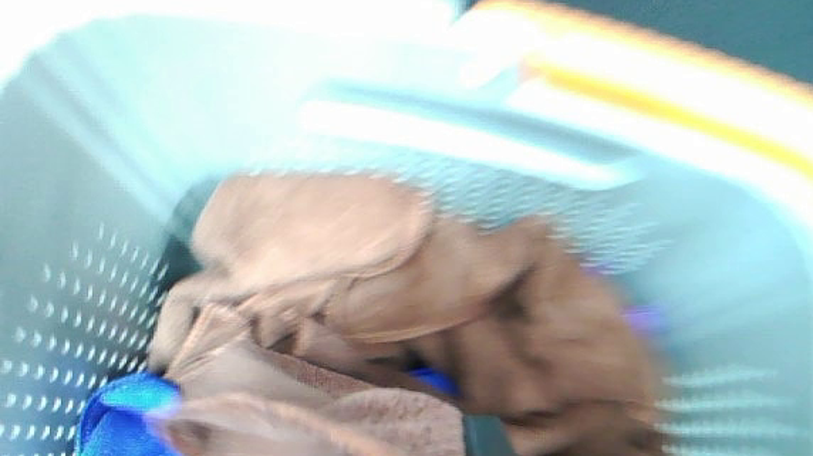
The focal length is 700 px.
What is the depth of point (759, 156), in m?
0.21
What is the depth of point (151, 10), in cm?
19.1
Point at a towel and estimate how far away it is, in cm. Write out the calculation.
Location: (498, 310)
Edge pixels: (192, 242), (656, 395)
Size in the image = √((656 − 192)² + (395 − 242)²) = 489 px
True size ≈ 20.4 cm
Depth = focal length × true size ÷ size in the image = 700 × 20.4 ÷ 489 = 29.2 cm
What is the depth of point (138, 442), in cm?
27.7
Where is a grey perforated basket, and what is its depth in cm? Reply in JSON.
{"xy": [128, 114], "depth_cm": 23.1}
